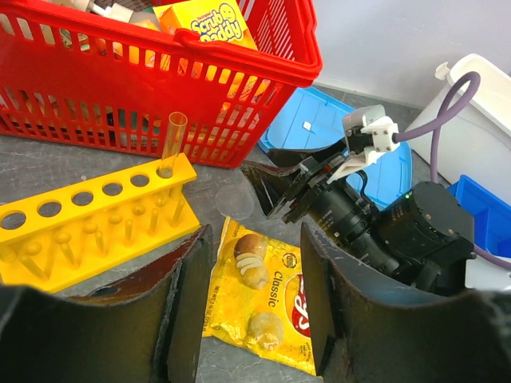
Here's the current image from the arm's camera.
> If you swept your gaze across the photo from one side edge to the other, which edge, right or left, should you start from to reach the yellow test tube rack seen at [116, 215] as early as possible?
Left.
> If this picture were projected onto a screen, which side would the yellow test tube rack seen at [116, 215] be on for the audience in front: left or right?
Left.
